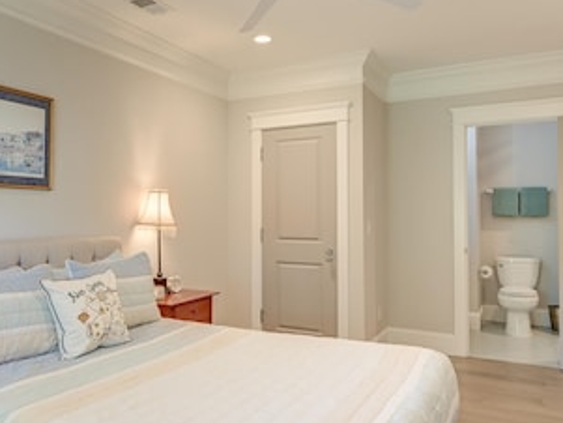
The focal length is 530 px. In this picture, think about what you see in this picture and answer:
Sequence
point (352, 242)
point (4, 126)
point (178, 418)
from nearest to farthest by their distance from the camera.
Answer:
1. point (178, 418)
2. point (4, 126)
3. point (352, 242)

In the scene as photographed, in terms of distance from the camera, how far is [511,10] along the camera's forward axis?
3.54 metres

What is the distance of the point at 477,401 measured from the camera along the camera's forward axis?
3.74m

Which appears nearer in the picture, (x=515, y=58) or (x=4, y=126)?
(x=4, y=126)

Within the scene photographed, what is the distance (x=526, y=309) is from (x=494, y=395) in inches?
86.4

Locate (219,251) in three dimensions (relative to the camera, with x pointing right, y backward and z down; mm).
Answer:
(-584, -4770, 367)

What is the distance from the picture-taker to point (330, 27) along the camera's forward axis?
371 centimetres

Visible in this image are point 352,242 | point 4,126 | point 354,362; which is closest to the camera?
point 354,362

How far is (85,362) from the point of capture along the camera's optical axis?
7.13ft

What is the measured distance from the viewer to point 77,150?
327cm

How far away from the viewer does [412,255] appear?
5.09 m

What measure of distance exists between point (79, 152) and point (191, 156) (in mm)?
1255

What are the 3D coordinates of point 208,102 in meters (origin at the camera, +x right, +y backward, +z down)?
(-0.67, -4.68, -0.98)

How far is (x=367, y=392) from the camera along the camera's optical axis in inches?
74.6

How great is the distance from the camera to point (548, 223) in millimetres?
6200

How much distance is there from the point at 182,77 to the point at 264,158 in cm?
105

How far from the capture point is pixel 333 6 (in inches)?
132

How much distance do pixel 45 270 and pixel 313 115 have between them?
8.98ft

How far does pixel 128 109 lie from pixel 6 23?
41.3 inches

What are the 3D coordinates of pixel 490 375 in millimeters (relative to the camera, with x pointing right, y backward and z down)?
(1619, -4346, 1289)

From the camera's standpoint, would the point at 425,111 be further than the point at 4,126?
Yes

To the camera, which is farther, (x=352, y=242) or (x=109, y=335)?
(x=352, y=242)

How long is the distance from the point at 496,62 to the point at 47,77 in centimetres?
360
